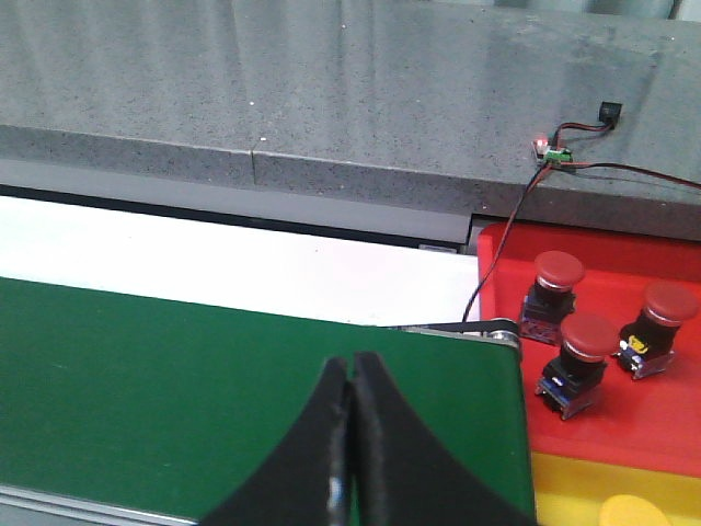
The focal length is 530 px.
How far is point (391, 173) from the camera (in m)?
0.503
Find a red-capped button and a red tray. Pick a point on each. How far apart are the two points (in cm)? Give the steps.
Red-capped button: at (561, 269), depth ≈ 41.9 cm
Red tray: at (643, 426), depth ≈ 39.7 cm
Gap across the image ≈ 12.6 cm
Depth gap = 41.9 - 39.7 = 2.2 cm
Total distance = √(gap across the image² + depth gap²) = √(12.6² + 2.2²) = 12.8 cm
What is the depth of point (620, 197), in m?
0.475
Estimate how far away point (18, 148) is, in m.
0.567
